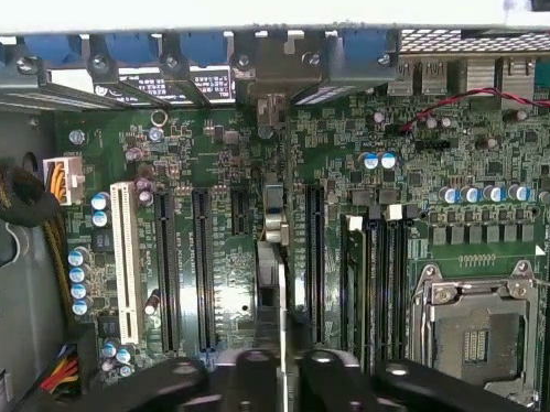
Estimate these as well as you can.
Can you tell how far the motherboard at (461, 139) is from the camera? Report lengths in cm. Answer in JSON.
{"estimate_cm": 24.3}
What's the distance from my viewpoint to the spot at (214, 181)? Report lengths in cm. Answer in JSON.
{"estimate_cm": 23.5}
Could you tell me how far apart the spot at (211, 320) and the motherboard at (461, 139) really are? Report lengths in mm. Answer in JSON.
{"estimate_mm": 173}
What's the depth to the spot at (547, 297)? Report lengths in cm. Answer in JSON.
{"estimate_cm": 26.3}
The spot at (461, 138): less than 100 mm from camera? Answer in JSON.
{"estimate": false}
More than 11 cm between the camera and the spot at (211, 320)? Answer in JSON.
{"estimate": true}
